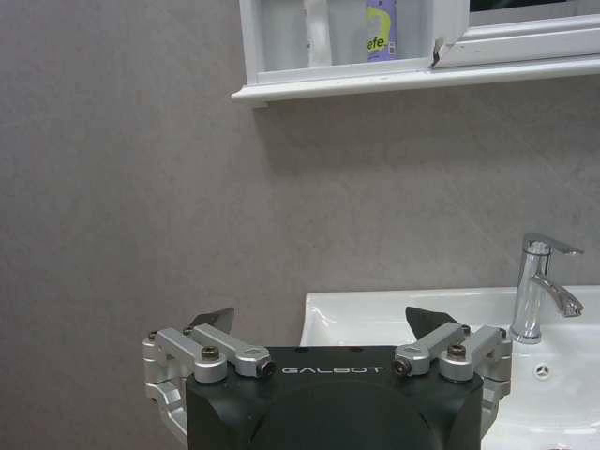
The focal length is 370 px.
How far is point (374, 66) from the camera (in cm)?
54.9
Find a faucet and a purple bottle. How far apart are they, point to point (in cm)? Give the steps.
Faucet: at (538, 246), depth ~ 59.2 cm
Purple bottle: at (376, 46), depth ~ 55.6 cm
Offset in the image plane ~ 40.6 cm
Depth offset = 59.2 - 55.6 = 3.6 cm
Distance = sqrt(offset in the image plane**2 + depth offset**2) = sqrt(40.6**2 + 3.6**2) = 40.8 cm
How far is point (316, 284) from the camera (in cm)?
75.0
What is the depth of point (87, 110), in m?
0.714
